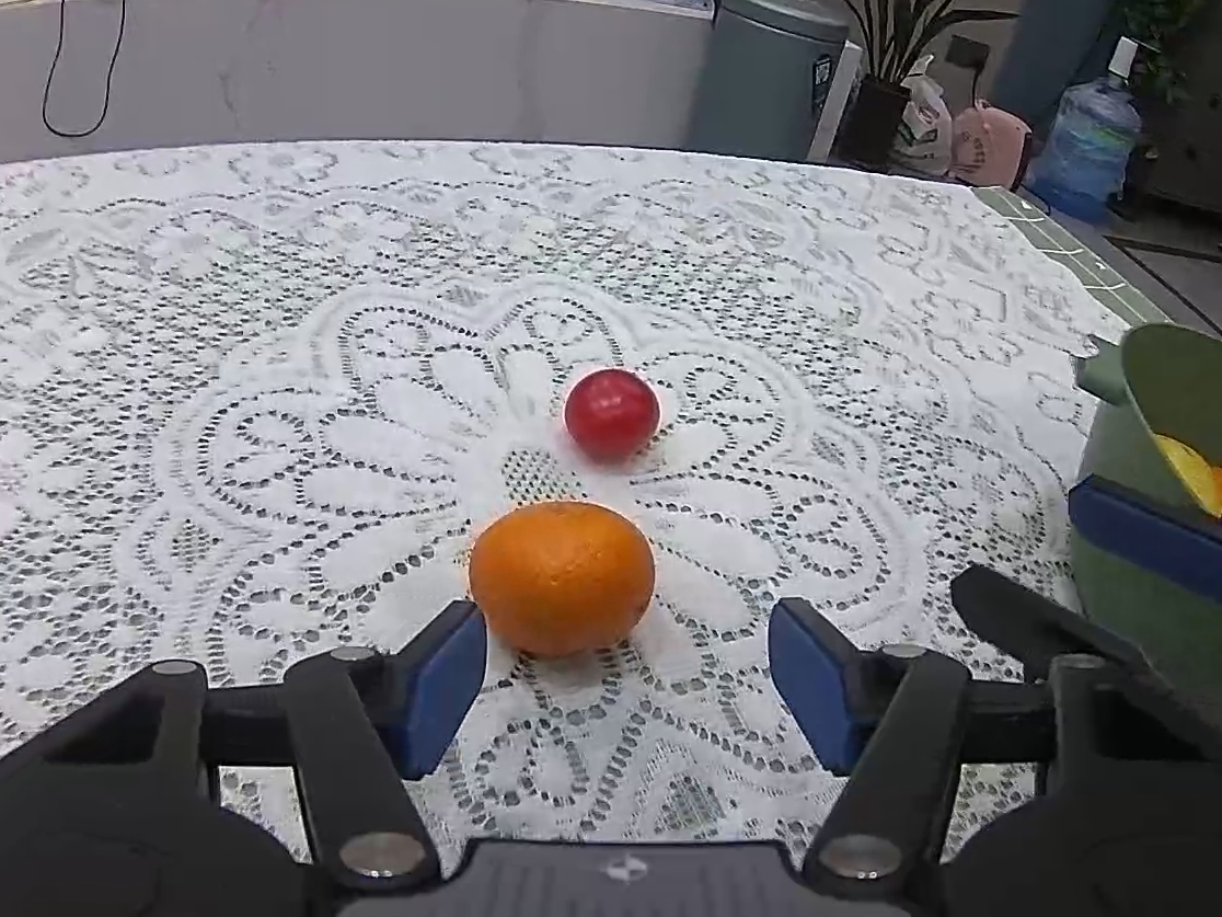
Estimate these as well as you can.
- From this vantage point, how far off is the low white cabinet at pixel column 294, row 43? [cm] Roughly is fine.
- It's 124 cm away.
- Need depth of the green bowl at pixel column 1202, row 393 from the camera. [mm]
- It's roughly 301 mm from the lens.
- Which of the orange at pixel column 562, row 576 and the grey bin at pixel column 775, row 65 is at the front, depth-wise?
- The orange is closest.
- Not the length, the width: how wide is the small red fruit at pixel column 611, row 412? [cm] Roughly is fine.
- Maybe 3 cm.
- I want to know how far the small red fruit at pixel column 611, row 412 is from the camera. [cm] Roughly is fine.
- Estimated at 26 cm.
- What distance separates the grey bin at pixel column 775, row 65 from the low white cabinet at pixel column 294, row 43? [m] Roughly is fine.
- Roughly 0.87 m.
